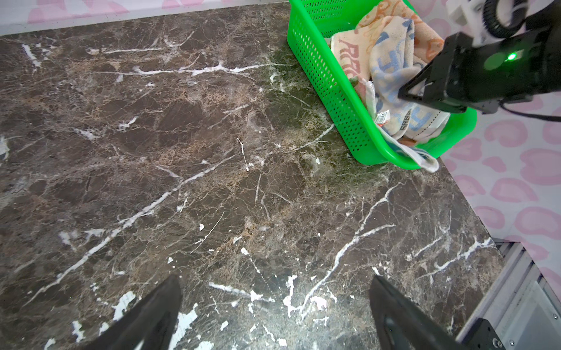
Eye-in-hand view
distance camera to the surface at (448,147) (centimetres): 31
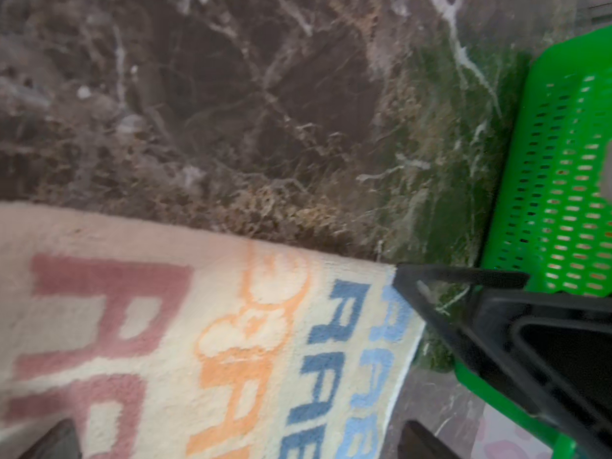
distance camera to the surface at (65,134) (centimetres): 8
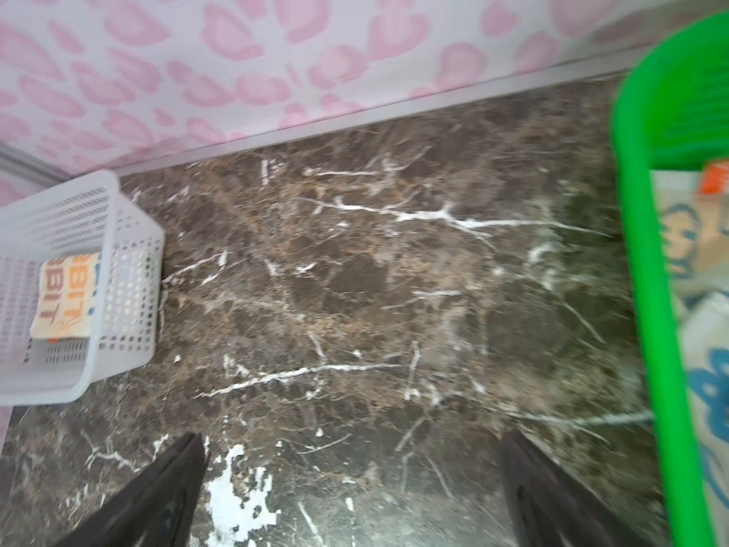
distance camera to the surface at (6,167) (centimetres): 54
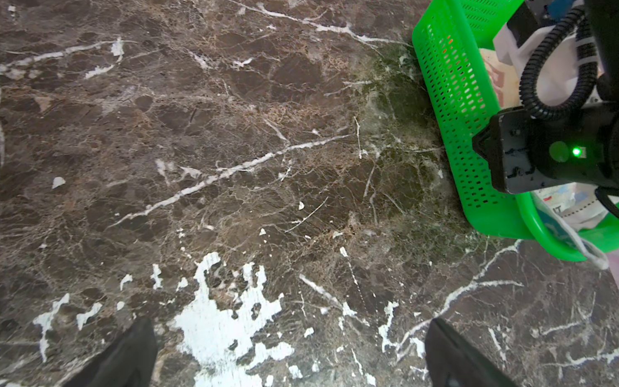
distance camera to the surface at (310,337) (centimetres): 29
